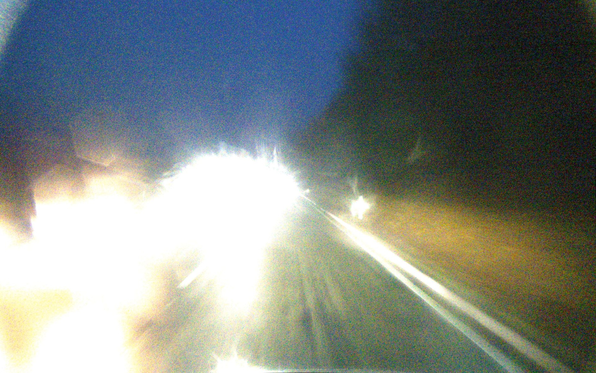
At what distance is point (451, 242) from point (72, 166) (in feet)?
24.8

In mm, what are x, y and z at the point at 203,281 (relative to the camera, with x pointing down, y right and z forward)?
(1473, -1578, 7927)

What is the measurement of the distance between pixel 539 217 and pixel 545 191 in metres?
1.00

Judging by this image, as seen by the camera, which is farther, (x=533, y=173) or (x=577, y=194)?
(x=533, y=173)

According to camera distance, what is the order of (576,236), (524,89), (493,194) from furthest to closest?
(524,89)
(493,194)
(576,236)

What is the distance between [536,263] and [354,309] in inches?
114

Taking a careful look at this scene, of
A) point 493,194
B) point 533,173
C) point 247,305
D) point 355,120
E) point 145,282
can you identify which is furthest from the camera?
point 355,120

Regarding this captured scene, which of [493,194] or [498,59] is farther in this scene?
[498,59]

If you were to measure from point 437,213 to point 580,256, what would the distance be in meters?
6.85

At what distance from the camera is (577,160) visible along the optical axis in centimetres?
965

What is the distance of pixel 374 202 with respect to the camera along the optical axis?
24944mm

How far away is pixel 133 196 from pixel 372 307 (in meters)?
5.20

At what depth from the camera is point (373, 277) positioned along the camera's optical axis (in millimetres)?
8516

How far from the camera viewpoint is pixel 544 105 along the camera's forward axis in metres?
13.4

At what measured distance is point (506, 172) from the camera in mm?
12069

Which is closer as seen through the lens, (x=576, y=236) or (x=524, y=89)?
(x=576, y=236)

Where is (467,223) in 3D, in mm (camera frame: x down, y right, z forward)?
(853, 3666, 11171)

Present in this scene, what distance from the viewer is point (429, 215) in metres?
13.9

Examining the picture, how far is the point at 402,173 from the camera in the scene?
29185 millimetres

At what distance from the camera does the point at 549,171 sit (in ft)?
33.2

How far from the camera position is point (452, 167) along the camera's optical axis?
18.6 meters

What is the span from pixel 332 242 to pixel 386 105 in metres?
18.1

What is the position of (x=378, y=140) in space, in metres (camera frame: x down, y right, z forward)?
(-3.13, 5.80, 38.34)
